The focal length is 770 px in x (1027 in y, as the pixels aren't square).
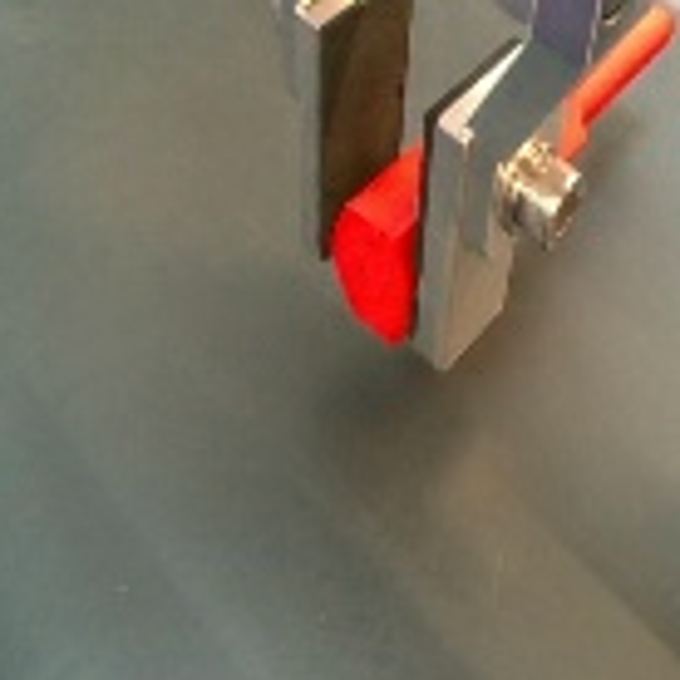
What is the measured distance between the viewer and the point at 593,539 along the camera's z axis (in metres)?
0.14

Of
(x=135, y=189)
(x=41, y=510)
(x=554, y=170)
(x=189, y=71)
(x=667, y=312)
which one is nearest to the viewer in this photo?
(x=554, y=170)

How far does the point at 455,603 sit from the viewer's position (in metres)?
0.13

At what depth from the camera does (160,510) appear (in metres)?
0.14

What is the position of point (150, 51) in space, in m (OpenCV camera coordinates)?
(-0.055, -0.062, 0.229)

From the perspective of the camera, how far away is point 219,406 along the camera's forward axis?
15.7 centimetres

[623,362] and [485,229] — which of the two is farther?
[623,362]

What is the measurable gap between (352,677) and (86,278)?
0.10m

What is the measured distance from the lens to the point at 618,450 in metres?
0.15

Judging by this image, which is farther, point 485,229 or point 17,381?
point 17,381

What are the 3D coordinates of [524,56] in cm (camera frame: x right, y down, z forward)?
(2.7, -3.1, 11.6)

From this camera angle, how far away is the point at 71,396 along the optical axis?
16.0 centimetres

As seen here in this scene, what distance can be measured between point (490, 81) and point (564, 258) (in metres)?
0.06

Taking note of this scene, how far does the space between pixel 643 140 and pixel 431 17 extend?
6.9 cm

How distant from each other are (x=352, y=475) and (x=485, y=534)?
0.03m

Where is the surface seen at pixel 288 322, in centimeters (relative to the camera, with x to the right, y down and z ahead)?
(-1.1, -0.3, 16.9)

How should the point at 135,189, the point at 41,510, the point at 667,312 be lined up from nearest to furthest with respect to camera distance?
the point at 41,510 → the point at 667,312 → the point at 135,189

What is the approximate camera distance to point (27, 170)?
20.1 centimetres

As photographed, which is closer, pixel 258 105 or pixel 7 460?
pixel 7 460

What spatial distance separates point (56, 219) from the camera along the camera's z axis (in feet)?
0.62

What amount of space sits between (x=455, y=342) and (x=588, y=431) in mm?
30

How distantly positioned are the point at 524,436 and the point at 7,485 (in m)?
0.10

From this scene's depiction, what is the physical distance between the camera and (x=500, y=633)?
12.8cm
